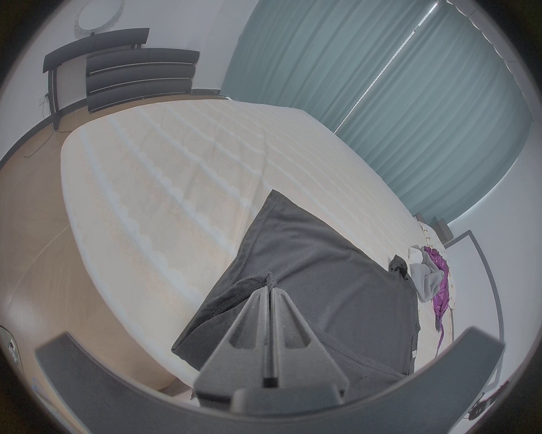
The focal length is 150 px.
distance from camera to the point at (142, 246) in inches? 5.4 inches.
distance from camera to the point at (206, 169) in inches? 9.6 inches.
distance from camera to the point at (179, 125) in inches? 11.0 inches.
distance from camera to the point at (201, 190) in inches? 8.5 inches.
